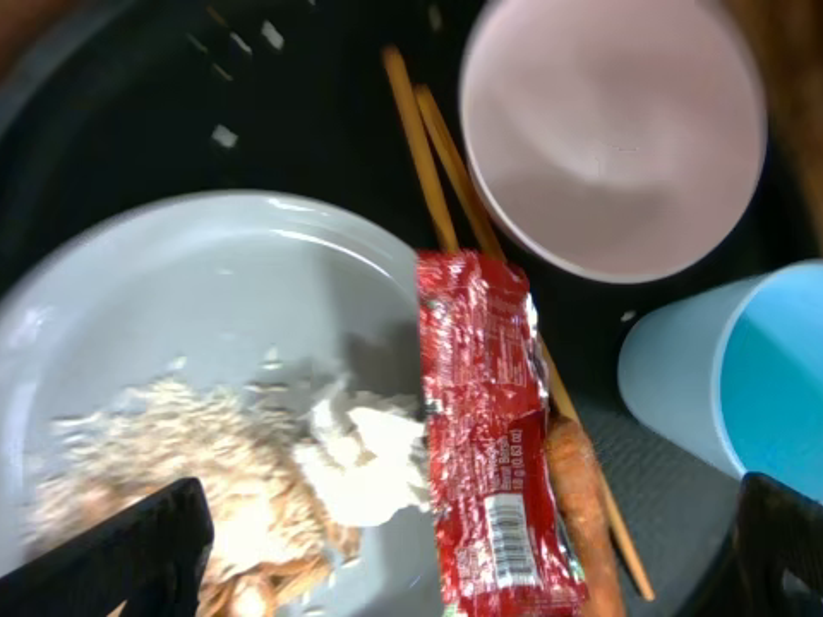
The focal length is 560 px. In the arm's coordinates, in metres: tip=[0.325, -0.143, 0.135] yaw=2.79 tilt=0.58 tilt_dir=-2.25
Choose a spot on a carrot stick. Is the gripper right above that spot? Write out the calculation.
Carrot stick: at (588, 513)
Spot straight below the gripper: (411, 428)
Gap right in the picture ≈ 0.072 m
Gap up in the picture ≈ -0.036 m
Picture right, in the arm's axes = (cos(yaw), sin(yaw)) = (cos(2.79), sin(2.79)) = (-0.939, 0.344)
Picture up, in the arm's axes = (-sin(yaw), cos(yaw)) = (-0.344, -0.939)
Move = gap right * picture right + gap up * picture up = 0.072 * (-0.939, 0.344) + (-0.036) * (-0.344, -0.939) = (-0.055, 0.059) m
Goal = tip + move = (0.325, -0.143) + (-0.055, 0.059) = (0.270, -0.084) m
Length of the move = sqrt((-0.055)^2 + 0.059^2) = 0.081 m
Lined up (within 0.02 m)? 0.081 >= 0.02, so no
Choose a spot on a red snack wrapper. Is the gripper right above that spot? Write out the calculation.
Red snack wrapper: at (489, 427)
Spot straight below the gripper: (411, 428)
Gap right in the picture ≈ 0.026 m
Gap up in the picture ≈ 0.002 m
Picture right, in the arm's axes = (cos(yaw), sin(yaw)) = (cos(2.79), sin(2.79)) = (-0.939, 0.344)
Picture up, in the arm's axes = (-sin(yaw), cos(yaw)) = (-0.344, -0.939)
Move = gap right * picture right + gap up * picture up = 0.026 * (-0.939, 0.344) + 0.002 * (-0.344, -0.939) = (-0.025, 0.007) m
Goal = tip + move = (0.325, -0.143) + (-0.025, 0.007) = (0.300, -0.136) m
Length of the move = sqrt((-0.025)^2 + 0.007^2) = 0.026 m
Lined up (within 0.02 m)? 0.026 >= 0.02, so no
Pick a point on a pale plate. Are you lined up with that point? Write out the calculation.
Pale plate: at (184, 293)
Spot straight below the gripper: (411, 428)
Gap right in the picture ≈ -0.084 m
Gap up in the picture ≈ 0.049 m
Picture right, in the arm's axes = (cos(yaw), sin(yaw)) = (cos(2.79), sin(2.79)) = (-0.939, 0.344)
Picture up, in the arm's axes = (-sin(yaw), cos(yaw)) = (-0.344, -0.939)
Move = gap right * picture right + gap up * picture up = -0.084 * (-0.939, 0.344) + 0.049 * (-0.344, -0.939) = (0.062, -0.075) m
Goal = tip + move = (0.325, -0.143) + (0.062, -0.075) = (0.387, -0.218) m
Length of the move = sqrt(0.062^2 + (-0.075)^2) = 0.097 m
Lined up (within 0.02 m)? 0.097 >= 0.02, so no
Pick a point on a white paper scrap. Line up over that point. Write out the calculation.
White paper scrap: at (362, 467)
Spot straight below the gripper: (411, 428)
Gap right in the picture ≈ -0.017 m
Gap up in the picture ≈ -0.016 m
Picture right, in the arm's axes = (cos(yaw), sin(yaw)) = (cos(2.79), sin(2.79)) = (-0.939, 0.344)
Picture up, in the arm's axes = (-sin(yaw), cos(yaw)) = (-0.344, -0.939)
Move = gap right * picture right + gap up * picture up = -0.017 * (-0.939, 0.344) + (-0.016) * (-0.344, -0.939) = (0.021, 0.009) m
Goal = tip + move = (0.325, -0.143) + (0.021, 0.009) = (0.346, -0.134) m
Length of the move = sqrt(0.021^2 + 0.009^2) = 0.023 m
Lined up before moving (within 0.02 m)? 0.023 >= 0.02, so no
